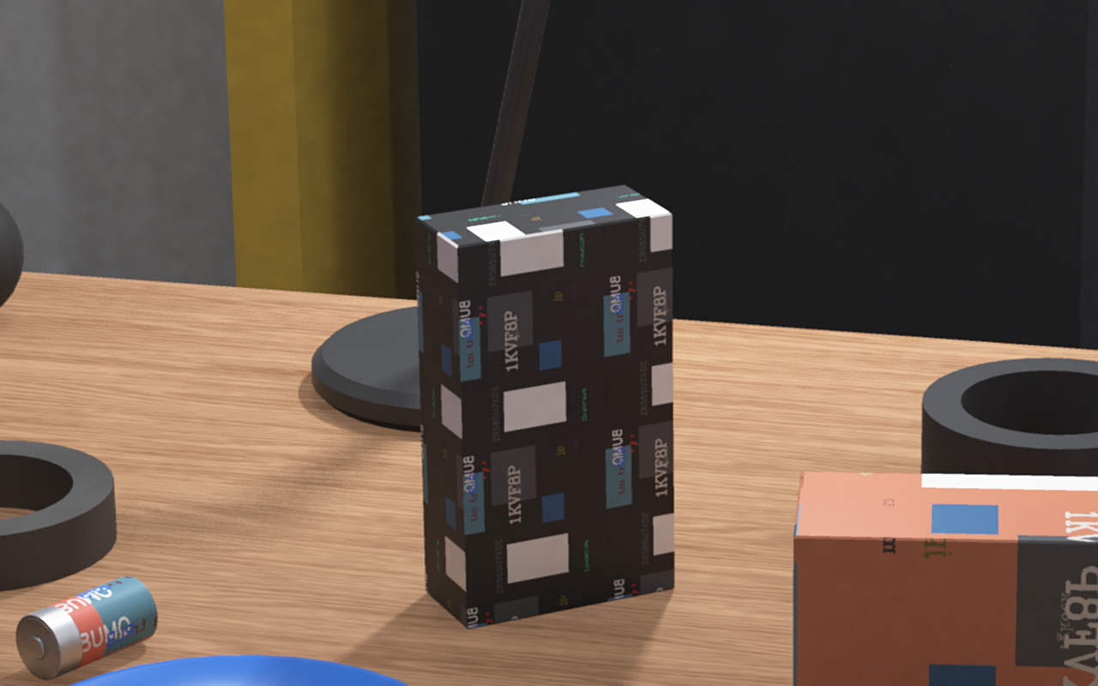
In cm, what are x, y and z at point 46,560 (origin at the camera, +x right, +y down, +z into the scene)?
(-20.0, 8.7, 166.9)

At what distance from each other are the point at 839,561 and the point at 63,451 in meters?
0.389

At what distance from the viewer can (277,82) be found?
330.8cm

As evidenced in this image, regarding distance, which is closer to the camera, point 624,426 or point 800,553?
point 800,553

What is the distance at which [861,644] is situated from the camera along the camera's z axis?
1516 mm

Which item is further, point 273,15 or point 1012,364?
point 273,15

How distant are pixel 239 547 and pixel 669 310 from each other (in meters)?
0.216

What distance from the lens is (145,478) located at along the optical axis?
177.9cm

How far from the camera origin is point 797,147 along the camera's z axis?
3289mm

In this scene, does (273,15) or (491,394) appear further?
(273,15)

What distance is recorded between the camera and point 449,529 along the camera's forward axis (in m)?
1.620

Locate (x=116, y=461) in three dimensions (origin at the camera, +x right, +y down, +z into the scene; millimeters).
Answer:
(-186, 51, 1798)

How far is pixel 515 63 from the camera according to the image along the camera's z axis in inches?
71.82

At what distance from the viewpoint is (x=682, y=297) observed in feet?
11.014

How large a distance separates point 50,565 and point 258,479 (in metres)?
0.133

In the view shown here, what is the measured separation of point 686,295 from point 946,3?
12.88 inches

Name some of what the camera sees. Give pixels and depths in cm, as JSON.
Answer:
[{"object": "box", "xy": [546, 404], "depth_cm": 160.4}]

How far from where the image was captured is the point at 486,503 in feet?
5.270
